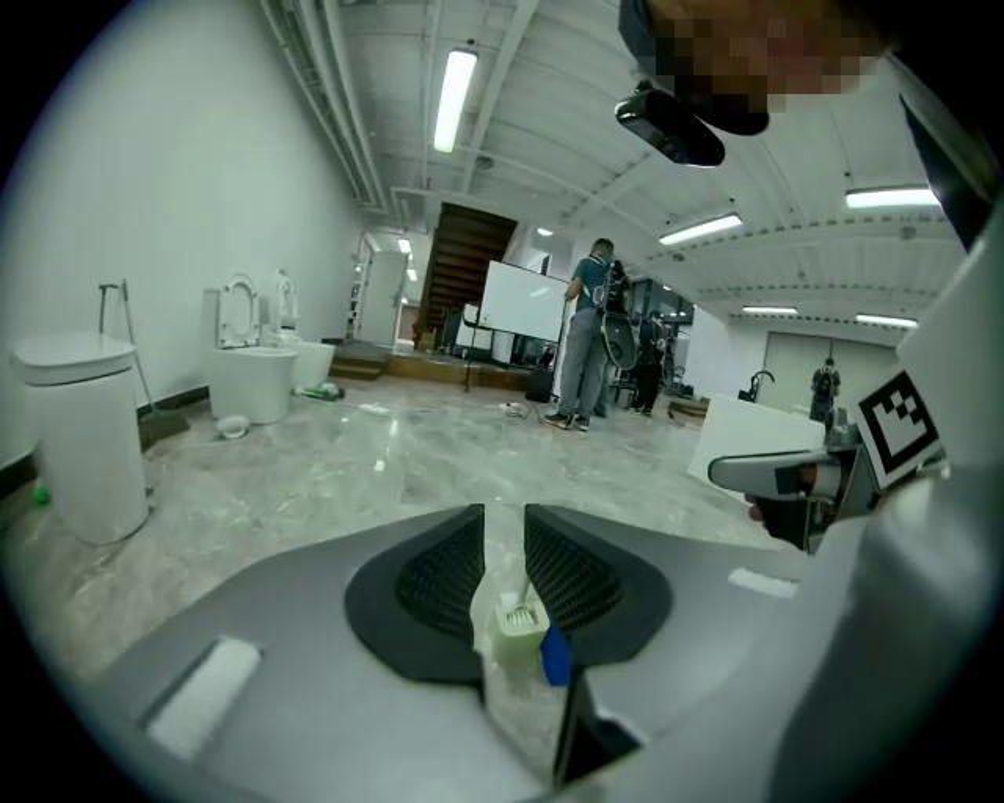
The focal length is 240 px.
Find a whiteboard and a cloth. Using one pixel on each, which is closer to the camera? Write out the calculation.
Whiteboard: at (524, 301), depth ≈ 294.8 cm
Cloth: at (584, 366), depth ≈ 196.8 cm
Compare the depths: 196.8 < 294.8
Closer: cloth
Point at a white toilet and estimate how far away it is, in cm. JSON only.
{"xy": [311, 366], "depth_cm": 154.5}
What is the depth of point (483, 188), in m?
2.656
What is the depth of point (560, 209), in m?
2.924
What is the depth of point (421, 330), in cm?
470.6
